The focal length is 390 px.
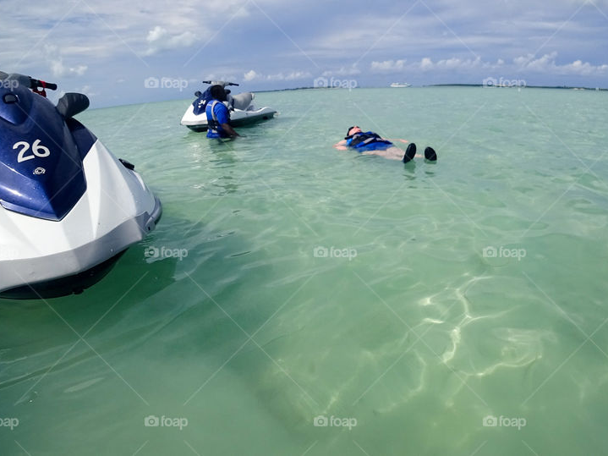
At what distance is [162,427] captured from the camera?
2.54 meters

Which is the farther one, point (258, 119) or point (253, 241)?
point (258, 119)

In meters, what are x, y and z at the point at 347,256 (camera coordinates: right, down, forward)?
(0.51, 0.33, 4.50)

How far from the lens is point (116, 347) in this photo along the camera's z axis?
322cm

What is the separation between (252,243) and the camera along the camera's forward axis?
4.96 meters

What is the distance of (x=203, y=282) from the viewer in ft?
13.4

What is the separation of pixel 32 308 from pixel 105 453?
6.37 feet

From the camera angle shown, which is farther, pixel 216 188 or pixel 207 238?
pixel 216 188

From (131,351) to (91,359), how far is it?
0.28 metres

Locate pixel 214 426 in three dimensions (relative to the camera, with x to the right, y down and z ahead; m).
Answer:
(-0.57, 1.27, 2.53)

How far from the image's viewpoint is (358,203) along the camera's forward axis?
6197 millimetres

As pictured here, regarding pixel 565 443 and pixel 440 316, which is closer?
pixel 565 443

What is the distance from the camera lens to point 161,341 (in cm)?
327

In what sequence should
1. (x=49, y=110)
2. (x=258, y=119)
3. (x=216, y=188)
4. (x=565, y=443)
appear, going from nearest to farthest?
(x=565, y=443) < (x=49, y=110) < (x=216, y=188) < (x=258, y=119)

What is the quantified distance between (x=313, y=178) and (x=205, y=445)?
19.4ft

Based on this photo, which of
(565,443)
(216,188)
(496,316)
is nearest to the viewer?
(565,443)

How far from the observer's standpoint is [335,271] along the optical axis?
13.9 feet

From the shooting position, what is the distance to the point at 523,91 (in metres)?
64.0

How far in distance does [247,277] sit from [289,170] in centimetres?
474

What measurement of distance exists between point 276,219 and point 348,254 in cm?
154

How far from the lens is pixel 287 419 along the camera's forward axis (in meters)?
2.55

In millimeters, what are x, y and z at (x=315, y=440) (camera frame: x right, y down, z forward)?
(76, 1303, 2407)

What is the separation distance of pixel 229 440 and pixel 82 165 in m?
2.87
